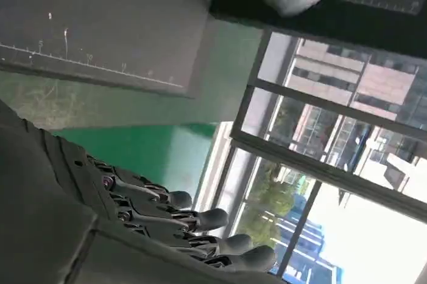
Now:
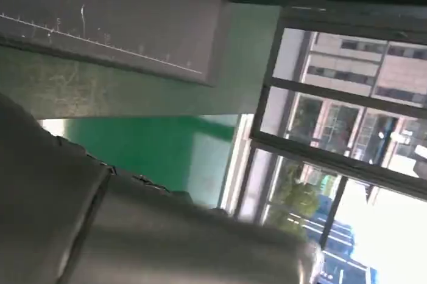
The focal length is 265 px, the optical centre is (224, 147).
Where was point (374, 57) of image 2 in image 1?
[356, 66]
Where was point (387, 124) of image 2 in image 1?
[364, 130]
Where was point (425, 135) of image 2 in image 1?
[397, 144]
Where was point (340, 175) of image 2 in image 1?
[315, 178]
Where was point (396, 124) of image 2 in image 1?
[372, 130]
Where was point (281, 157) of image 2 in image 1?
[259, 157]
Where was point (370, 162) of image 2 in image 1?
[345, 166]
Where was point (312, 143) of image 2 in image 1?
[290, 146]
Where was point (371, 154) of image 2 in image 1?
[346, 159]
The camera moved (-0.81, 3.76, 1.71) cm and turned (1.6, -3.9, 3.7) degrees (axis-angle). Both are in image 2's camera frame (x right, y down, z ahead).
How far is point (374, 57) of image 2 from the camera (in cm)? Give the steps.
Match in image 1: (356, 66)
Lens distortion: small
With the camera's turn undone = (356, 66) rotated by (-1.6, 3.9, -3.7) degrees = (373, 62)
Shift in y = 62 - 57 = 5 px, too small to triangulate
Estimated depth ≈ 247.8 cm
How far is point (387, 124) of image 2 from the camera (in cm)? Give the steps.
Match in image 1: (364, 130)
Lens distortion: small
With the camera's turn undone = (364, 130) rotated by (-1.6, 3.9, -3.7) degrees = (386, 127)
Shift in y = 127 - 124 = 3 px, too small to triangulate
Estimated depth ≈ 242.6 cm
